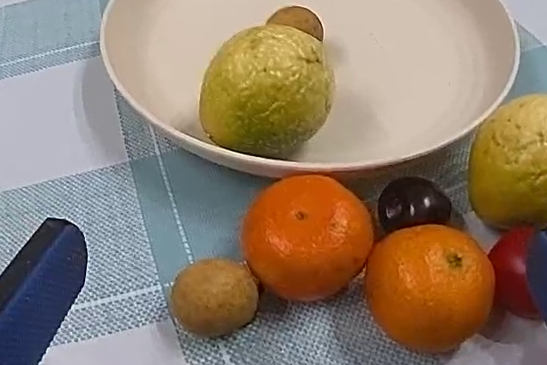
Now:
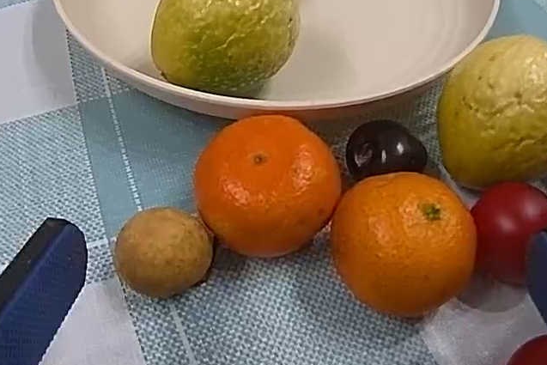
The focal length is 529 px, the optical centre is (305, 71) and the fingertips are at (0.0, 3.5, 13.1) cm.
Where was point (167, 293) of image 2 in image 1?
[217, 333]
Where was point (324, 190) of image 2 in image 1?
[358, 241]
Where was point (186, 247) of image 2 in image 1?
[236, 293]
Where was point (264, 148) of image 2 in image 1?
[304, 205]
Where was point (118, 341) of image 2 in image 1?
out of view
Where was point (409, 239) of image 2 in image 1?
[433, 283]
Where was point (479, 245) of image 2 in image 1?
[497, 287]
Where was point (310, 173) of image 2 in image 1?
[346, 227]
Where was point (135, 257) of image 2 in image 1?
[190, 302]
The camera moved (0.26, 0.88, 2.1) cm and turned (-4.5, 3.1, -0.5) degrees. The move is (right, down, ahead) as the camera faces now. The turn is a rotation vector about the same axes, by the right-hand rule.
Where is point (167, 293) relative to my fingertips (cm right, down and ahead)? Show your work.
In image 1: (217, 333)
Lens distortion: too large to triangulate
Depth ≈ 15.0 cm
Right of the camera ≈ -4.3 cm
Down from the camera ≈ 6.9 cm
From the fingertips = (right, down, depth) - fingertips = (-4.3, 6.9, 15.0) - (0.0, 3.5, 13.1) = (-4.3, 3.4, 1.9) cm
Would the fingertips close on that exact spot? no
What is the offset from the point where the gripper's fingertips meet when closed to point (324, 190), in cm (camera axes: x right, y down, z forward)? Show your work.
In image 1: (358, 241)
Lens distortion: small
Without the rotation = (358, 241) rotated by (4.5, -3.1, 0.5) degrees = (327, 196)
Parallax in y = 196 - 190 = 6 px, too small to triangulate
Depth ≈ 16.4 cm
Right of the camera = (x - centre x) · depth / focal length = (324 - 305) · 16.4 / 529 = 0.6 cm
Down from the camera = (y - centre y) · depth / focal length = (190 - 71) · 16.4 / 529 = 3.7 cm
From the fingertips = (right, down, depth) - fingertips = (0.6, 3.7, 16.4) - (0.0, 3.5, 13.1) = (0.6, 0.2, 3.3) cm
Would the fingertips close on that exact spot? no
